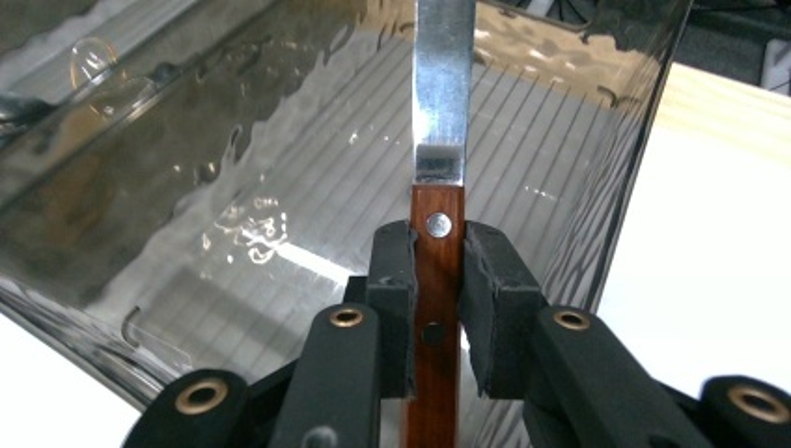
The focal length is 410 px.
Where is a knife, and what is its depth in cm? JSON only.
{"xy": [435, 210], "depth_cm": 9.4}
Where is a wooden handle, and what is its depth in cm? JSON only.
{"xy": [430, 430], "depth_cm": 8.8}
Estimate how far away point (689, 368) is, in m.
0.170
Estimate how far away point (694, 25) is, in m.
1.323
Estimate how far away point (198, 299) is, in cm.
17.9
